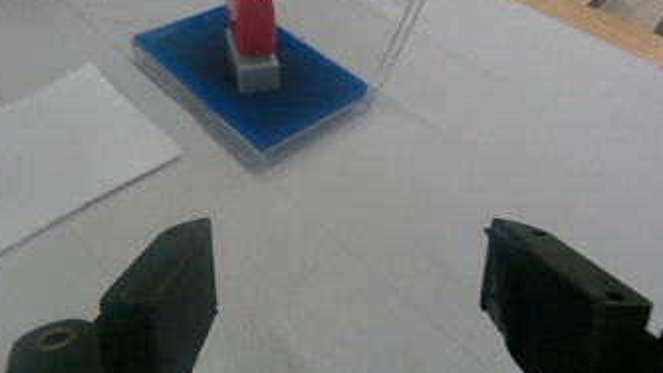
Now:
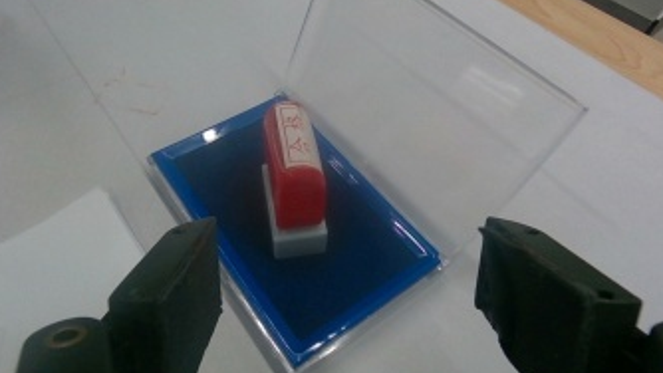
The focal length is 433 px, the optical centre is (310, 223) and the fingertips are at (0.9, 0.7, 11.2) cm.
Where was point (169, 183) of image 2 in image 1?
[150, 55]
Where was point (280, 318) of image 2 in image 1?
[247, 125]
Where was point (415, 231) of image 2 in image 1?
[346, 70]
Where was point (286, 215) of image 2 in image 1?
[246, 39]
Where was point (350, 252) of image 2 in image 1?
[298, 86]
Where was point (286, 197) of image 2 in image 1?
[246, 20]
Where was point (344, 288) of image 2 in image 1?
[295, 107]
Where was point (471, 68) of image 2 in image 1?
out of view
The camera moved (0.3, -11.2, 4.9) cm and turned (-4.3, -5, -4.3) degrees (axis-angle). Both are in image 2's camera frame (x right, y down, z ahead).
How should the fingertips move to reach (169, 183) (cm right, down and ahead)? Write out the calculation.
In image 1: (150, 55)
Lens distortion: small
Without the rotation = (150, 55) rotated by (4.3, 5, 4.3) degrees = (201, 11)
Disparity in y = 11 - 183 = -172 px
Pixels from centre = 11 - 223 = -212 px
Depth = (focal length * move down - pixels from centre * move ahead) / disparity = (433 * (-11.2) - (-212) * 4.9) / (-172) = (-4849.6 - (-1038.8)) / (-172) = -3810.8 / (-172) = 22.2 cm
Right of the camera = (x - centre x) * depth / focal length = (169 - 310) * 22.2 / 433 = -7.2 cm
Down from the camera = (y - centre y) * depth / focal length = (183 - 223) * 22.2 / 433 = -2.1 cm
Offset = (right, down, depth) - fingertips = (-7.2, -2.1, 22.2) - (0.9, 0.7, 11.2) = (-8.1, -2.8, 11.0) cm
If I closed now, would that point be between the fingertips? no
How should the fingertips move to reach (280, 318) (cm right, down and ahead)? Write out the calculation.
In image 1: (247, 125)
Lens distortion: small
Without the rotation = (247, 125) rotated by (4.3, 5, 4.3) degrees = (293, 88)
Disparity in y = 88 - 318 = -230 px
Pixels from centre = 88 - 223 = -135 px
Depth = (focal length * move down - pixels from centre * move ahead) / disparity = (433 * (-11.2) - (-135) * 4.9) / (-230) = (-4849.6 - (-661.5)) / (-230) = -4188.1 / (-230) = 18.2 cm
Right of the camera = (x - centre x) * depth / focal length = (280 - 310) * 18.2 / 433 = -1.3 cm
Down from the camera = (y - centre y) * depth / focal length = (318 - 223) * 18.2 / 433 = 4.0 cm
Offset = (right, down, depth) - fingertips = (-1.3, 4.0, 18.2) - (0.9, 0.7, 11.2) = (-2.2, 3.3, 7.0) cm
If I closed now, would that point be between the fingertips? no
